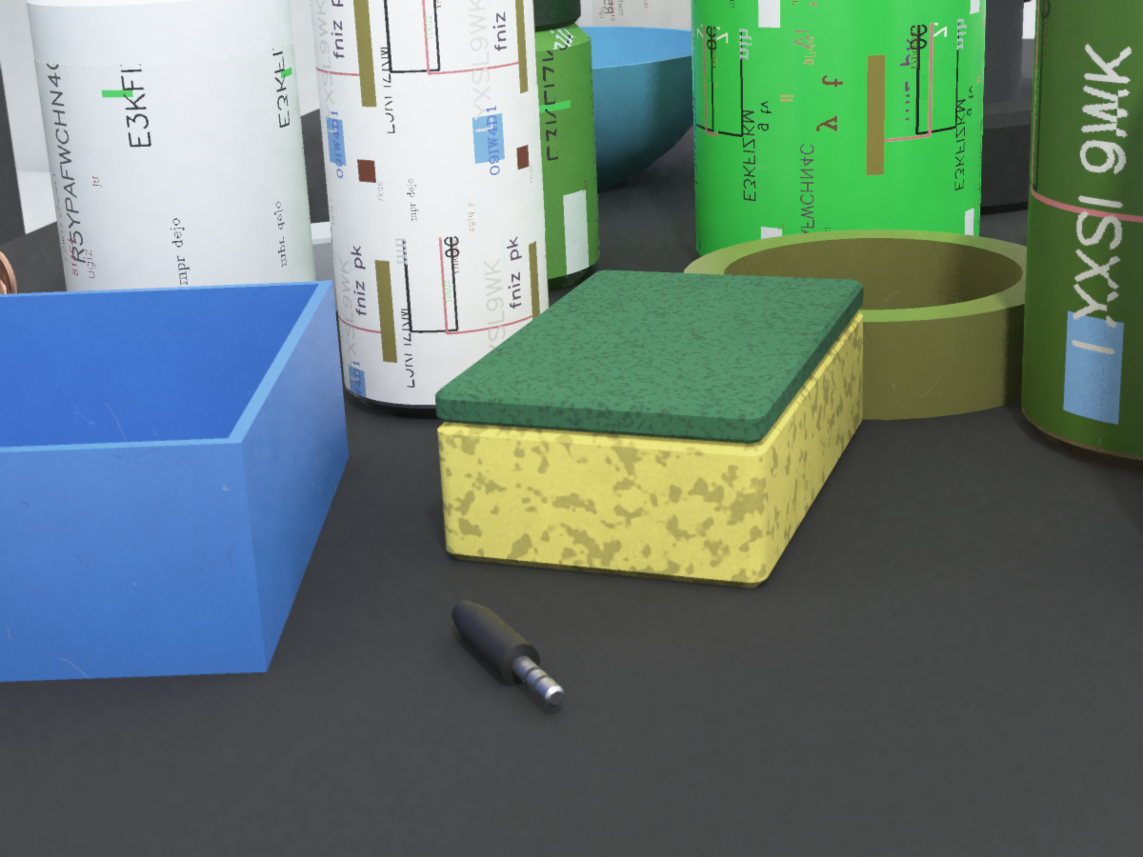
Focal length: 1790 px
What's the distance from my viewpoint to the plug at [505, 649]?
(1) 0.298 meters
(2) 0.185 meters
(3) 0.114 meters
1
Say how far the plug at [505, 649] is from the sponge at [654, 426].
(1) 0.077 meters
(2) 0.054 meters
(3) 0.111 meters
2
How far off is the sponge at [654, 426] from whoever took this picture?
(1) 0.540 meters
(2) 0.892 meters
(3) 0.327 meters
3
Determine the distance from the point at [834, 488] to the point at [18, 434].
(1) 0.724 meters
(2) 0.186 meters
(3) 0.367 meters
2
